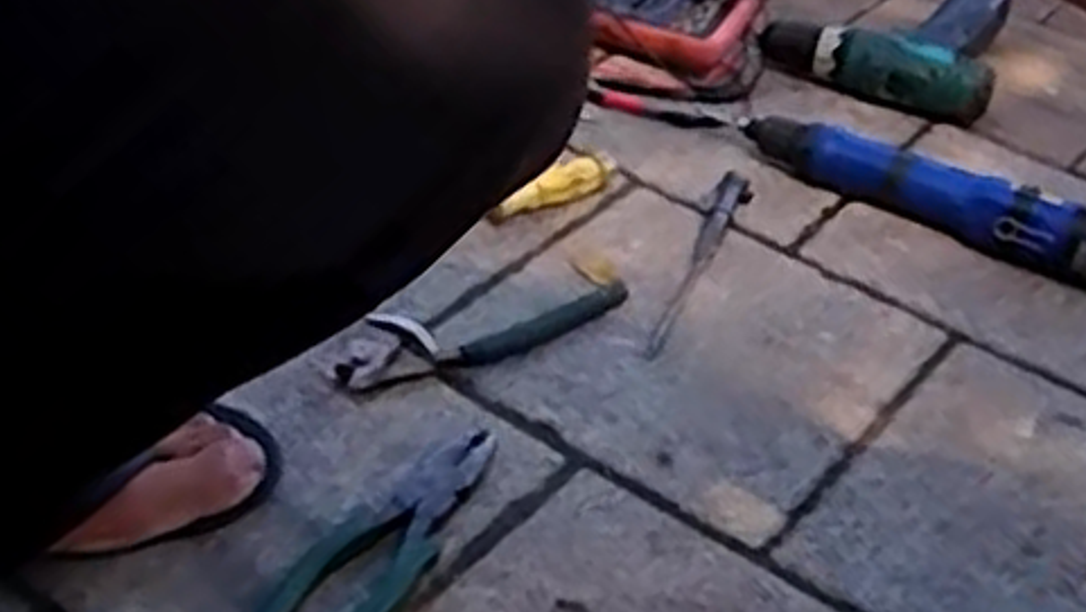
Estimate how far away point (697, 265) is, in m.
0.897
